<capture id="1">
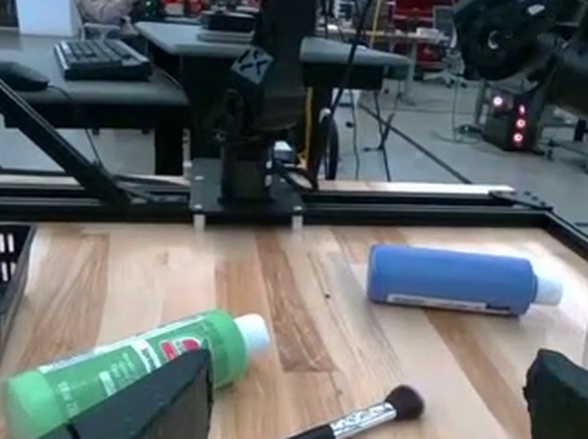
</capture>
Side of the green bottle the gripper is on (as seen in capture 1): right
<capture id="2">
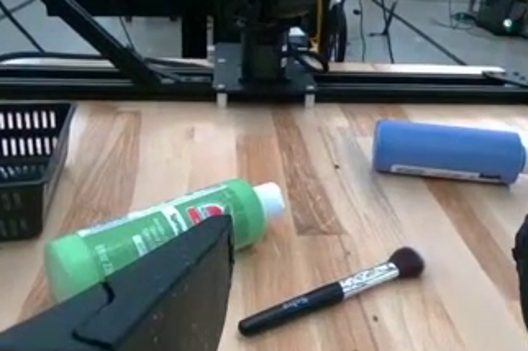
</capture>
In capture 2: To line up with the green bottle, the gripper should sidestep left.
